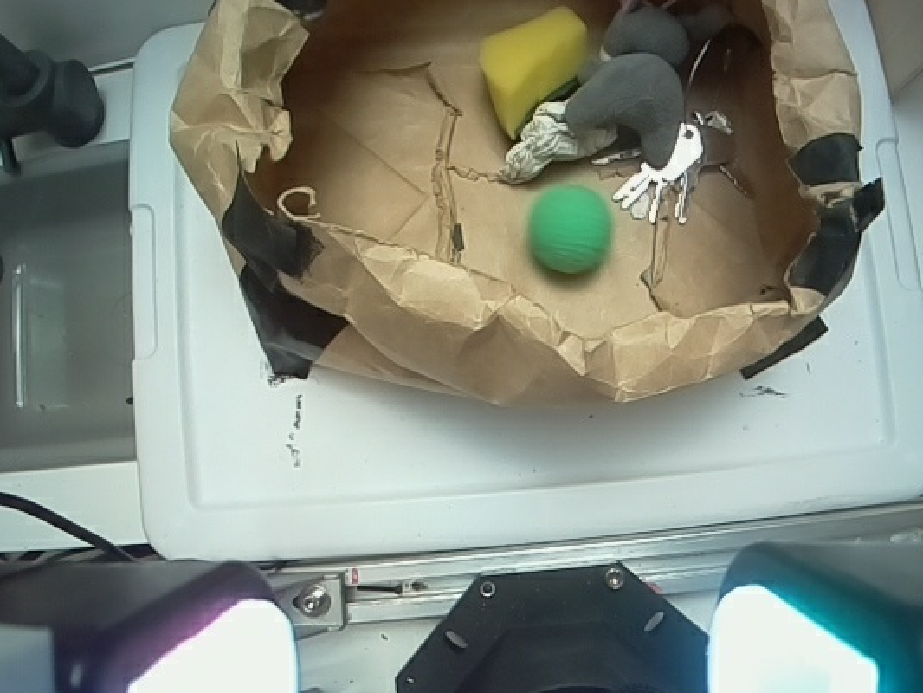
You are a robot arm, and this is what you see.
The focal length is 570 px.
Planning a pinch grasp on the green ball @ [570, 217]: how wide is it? Roughly 4.0 centimetres.
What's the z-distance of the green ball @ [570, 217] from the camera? Roughly 26.7 centimetres.
